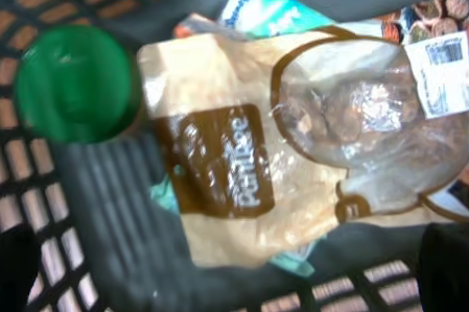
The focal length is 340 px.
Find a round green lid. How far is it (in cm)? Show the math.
Pixel: (77, 91)
Opposite edges: (16, 83), (139, 83)
Apparent size = 139 - 16 = 123 px
Physical size ≈ 6.8 cm
Depth = focal length * physical size / apparent size = 340 * 6.8 / 123 = 18.8 cm
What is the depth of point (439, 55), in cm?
20.8
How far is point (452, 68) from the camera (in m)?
0.208
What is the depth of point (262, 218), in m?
0.211
